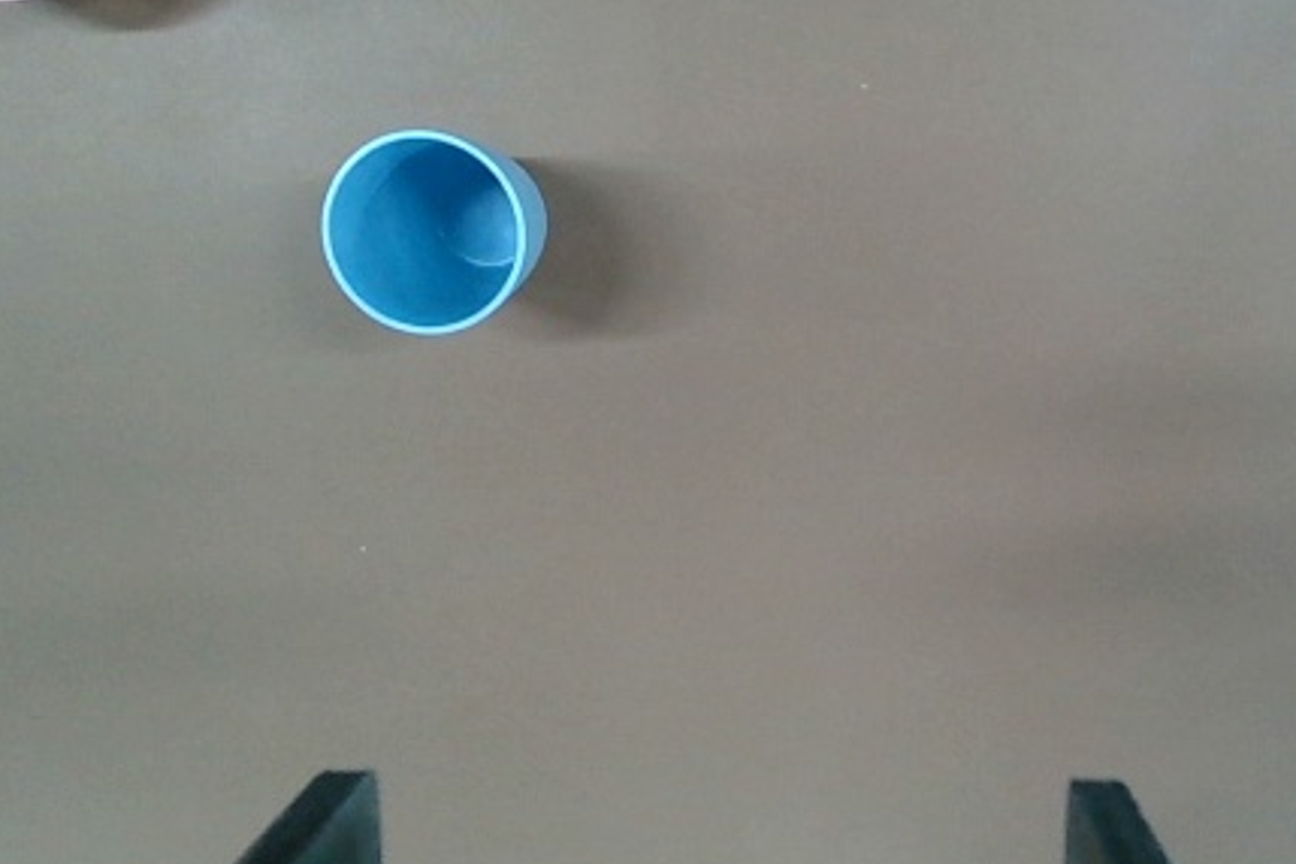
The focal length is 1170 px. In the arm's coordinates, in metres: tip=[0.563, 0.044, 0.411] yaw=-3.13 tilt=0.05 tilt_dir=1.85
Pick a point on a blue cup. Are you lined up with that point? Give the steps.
Blue cup: pixel (430, 219)
Going straight down, the gripper lands at: (770, 369)
Error right in the image ≈ -0.156 m
Error up in the image ≈ 0.076 m
Image right, in the arm's axes = (cos(yaw), sin(yaw)) = (cos(-3.13), sin(-3.13)) = (-1.000, -0.012)
Image up, in the arm's axes = (-sin(yaw), cos(yaw)) = (0.012, -1.000)
Move = error right * image right + error up * image up = -0.156 * (-1.000, -0.012) + 0.076 * (0.012, -1.000) = (0.157, -0.074) m
New position = tip + move = (0.563, 0.044) + (0.157, -0.074) = (0.720, -0.030) m
Distance to move = sqrt(0.157^2 + (-0.074)^2) = 0.174 m
Lined up (within 0.02 m)? 0.174 >= 0.02, so no
